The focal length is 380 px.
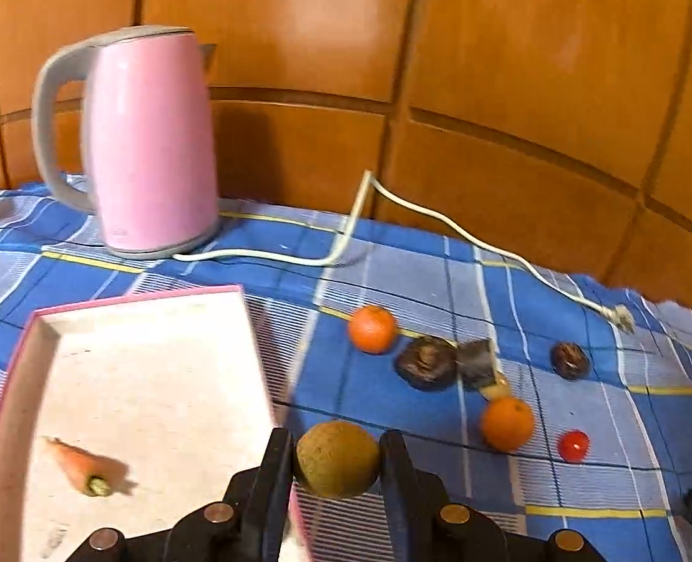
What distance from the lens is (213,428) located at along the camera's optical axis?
0.215m

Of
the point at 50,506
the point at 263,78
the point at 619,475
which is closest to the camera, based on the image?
the point at 50,506

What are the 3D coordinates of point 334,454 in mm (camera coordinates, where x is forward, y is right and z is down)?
(97, -3, 47)

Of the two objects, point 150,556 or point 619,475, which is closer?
point 150,556

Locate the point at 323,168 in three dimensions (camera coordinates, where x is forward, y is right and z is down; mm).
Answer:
(497, -29, -151)

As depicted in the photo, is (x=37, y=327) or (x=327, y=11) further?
(x=327, y=11)

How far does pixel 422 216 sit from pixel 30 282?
48.8 centimetres

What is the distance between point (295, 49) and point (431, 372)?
1.333ft

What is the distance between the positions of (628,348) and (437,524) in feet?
1.347

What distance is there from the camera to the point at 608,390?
0.313m

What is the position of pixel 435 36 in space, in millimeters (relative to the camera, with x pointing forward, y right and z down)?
(387, 108, -300)

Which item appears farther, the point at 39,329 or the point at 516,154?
the point at 516,154

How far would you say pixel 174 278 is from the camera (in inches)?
13.22

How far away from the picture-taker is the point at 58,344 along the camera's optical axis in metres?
0.247

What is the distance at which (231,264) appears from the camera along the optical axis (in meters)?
0.371

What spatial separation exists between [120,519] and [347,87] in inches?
19.02

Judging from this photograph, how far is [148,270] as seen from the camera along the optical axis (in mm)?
339

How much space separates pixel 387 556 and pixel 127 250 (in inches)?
14.10

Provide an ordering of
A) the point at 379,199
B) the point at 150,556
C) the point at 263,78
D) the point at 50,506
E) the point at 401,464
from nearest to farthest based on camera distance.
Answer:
the point at 150,556 → the point at 401,464 → the point at 50,506 → the point at 263,78 → the point at 379,199

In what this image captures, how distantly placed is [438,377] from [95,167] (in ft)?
1.192

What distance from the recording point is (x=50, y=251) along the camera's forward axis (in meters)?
0.352

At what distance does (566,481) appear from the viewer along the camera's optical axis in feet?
0.725

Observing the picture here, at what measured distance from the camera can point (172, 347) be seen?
266mm
